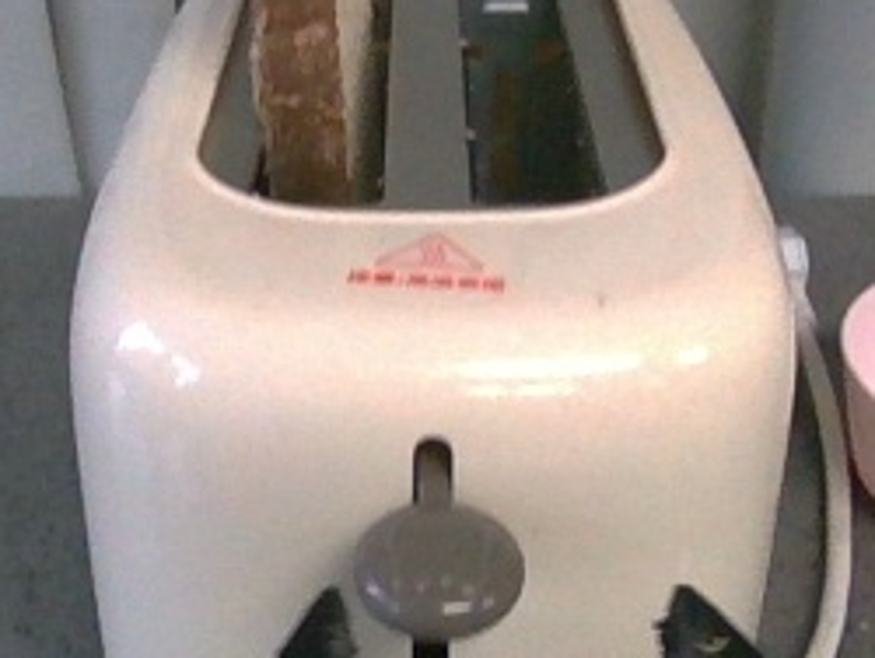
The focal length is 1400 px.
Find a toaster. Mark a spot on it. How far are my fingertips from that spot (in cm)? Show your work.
Where the fingertips would meet: pixel (478, 608), depth ~ 10.2 cm
Toaster: pixel (484, 397), depth ~ 20.6 cm
Ahead = object depth - fingertip depth = 20.6 - 10.2 = 10.4 cm
Right of the fingertips ~ 1.0 cm
Down from the fingertips ~ -0.9 cm
Straight-line distance = sqrt(ahead**2 + right**2 + down**2) = sqrt(10.4**2 + 1.0**2 + (-0.9)**2) = 10.5 cm
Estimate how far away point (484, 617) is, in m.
0.187
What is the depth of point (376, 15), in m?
0.365
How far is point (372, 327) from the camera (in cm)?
20.9
